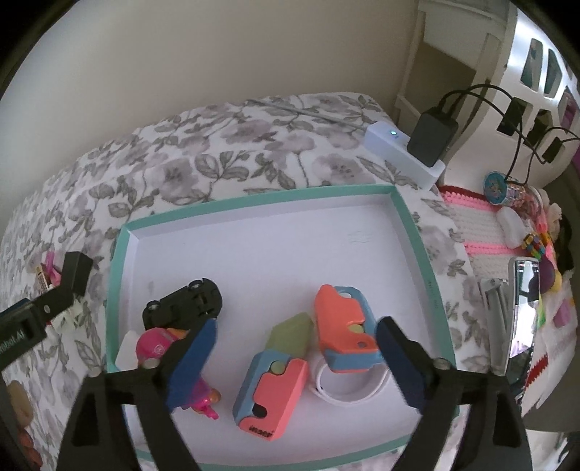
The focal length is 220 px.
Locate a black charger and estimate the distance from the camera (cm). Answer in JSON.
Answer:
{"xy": [417, 149], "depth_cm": 21.4}

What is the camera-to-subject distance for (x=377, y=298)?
182mm

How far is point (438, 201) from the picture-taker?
0.233 meters

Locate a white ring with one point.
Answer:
[348,393]

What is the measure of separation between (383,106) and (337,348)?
52.5 cm

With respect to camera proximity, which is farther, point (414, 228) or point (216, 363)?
point (414, 228)

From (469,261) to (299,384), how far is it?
237 millimetres

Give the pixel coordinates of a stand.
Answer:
(495, 323)

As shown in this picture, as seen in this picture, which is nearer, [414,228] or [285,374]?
[285,374]

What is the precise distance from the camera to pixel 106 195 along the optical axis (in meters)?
0.239

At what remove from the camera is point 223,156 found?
245 millimetres

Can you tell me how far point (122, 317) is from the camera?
0.161 meters

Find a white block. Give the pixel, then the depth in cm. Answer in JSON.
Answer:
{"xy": [125, 350], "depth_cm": 13.2}

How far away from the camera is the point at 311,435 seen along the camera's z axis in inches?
5.24

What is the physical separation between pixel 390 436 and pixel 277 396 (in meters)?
0.107

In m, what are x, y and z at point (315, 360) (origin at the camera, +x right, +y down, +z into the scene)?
(0.016, 0.076, 0.149)

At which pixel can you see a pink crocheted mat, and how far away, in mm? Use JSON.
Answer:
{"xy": [482, 225], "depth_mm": 236}

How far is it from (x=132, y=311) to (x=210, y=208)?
131 millimetres

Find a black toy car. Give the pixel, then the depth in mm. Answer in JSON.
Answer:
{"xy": [185, 303], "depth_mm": 155}

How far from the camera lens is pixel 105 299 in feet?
0.585

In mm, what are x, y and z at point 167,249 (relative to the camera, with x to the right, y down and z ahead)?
(-128, -6, 200)

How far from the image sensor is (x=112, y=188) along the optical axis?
0.776 feet

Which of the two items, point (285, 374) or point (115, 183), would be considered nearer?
point (285, 374)
